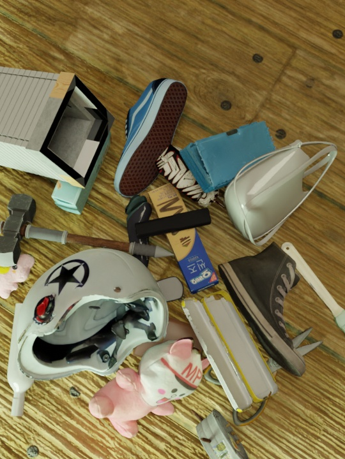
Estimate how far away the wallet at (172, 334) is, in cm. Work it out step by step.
Edges: (133, 351), (200, 345)
Real size: about 12.3 cm
Size in the image = sqrt((200 - 133)^2 + (351 - 345)^2) = 67 px
Focal length: about 590 px
Depth = focal length * real size / size in the image = 590 * 12.3 / 67 = 108.3 cm
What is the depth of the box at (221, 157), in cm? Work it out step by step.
Edges: (191, 172), (271, 137)
Real size: about 15.7 cm
Size in the image = sqrt((271 - 191)^2 + (172 - 137)^2) = 87 px
Depth = focal length * real size / size in the image = 590 * 15.7 / 87 = 106.5 cm
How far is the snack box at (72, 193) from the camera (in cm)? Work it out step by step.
Edges: (109, 131), (76, 214)
Real size: about 17.1 cm
Size in the image = sqrt((109 - 76)^2 + (214 - 131)^2) = 89 px
Depth = focal length * real size / size in the image = 590 * 17.1 / 89 = 113.4 cm
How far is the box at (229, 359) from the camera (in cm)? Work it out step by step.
Edges: (202, 298), (259, 402)
Real size: about 20.5 cm
Size in the image = sqrt((259 - 202)^2 + (402 - 298)^2) = 119 px
Depth = focal length * real size / size in the image = 590 * 20.5 / 119 = 101.6 cm
